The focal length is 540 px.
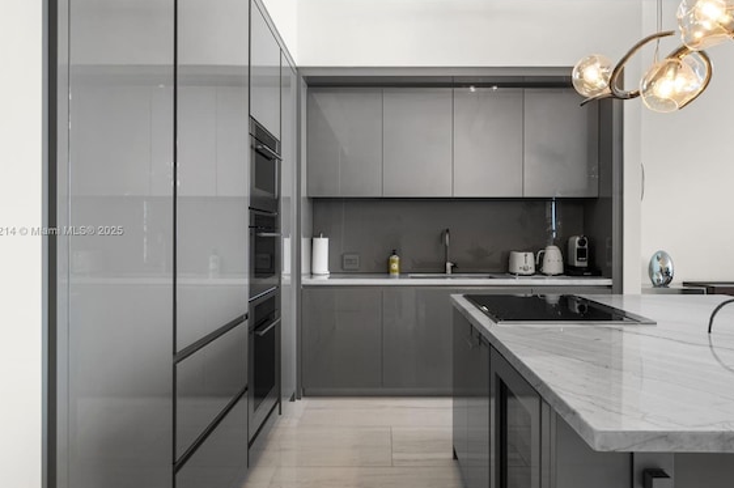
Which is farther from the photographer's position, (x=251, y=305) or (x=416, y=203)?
(x=416, y=203)

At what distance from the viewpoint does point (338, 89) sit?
3.95 m

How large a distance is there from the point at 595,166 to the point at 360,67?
182cm

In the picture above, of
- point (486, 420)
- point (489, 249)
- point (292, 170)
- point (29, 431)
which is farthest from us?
point (489, 249)

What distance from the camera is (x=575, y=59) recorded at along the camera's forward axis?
3658 millimetres

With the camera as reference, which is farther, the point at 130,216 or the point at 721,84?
the point at 721,84

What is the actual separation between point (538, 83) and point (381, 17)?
3.94 ft

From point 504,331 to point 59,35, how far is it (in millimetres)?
1332

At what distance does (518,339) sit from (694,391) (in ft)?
1.75

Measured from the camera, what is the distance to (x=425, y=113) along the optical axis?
3919 mm

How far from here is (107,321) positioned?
1253mm

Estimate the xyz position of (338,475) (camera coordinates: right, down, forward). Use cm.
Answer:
(-14, 109, 259)

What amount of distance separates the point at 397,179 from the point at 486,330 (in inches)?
93.1

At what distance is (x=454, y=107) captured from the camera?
12.8 ft

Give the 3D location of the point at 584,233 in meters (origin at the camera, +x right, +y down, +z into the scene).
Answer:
(1.69, -0.08, 4.20)

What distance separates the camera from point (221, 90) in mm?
1999

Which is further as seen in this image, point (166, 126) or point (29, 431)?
point (166, 126)

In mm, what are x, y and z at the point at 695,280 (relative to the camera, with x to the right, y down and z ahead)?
(2493, 277, 4107)

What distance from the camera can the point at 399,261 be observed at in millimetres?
4290

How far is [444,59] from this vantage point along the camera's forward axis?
3.67 metres

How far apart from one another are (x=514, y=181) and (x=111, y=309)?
125 inches

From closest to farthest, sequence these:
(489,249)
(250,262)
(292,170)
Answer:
(250,262)
(292,170)
(489,249)

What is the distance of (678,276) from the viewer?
414 centimetres
